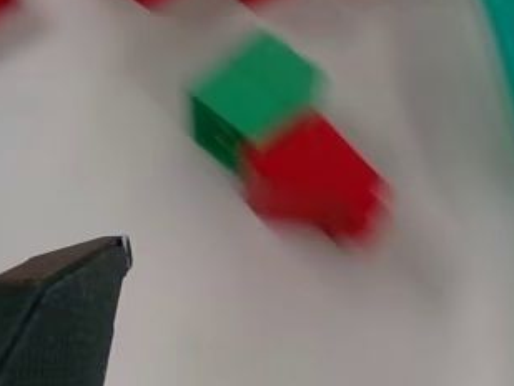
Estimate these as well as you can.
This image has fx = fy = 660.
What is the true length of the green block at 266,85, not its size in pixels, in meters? 0.05 m
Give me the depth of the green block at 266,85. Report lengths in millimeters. 219 mm
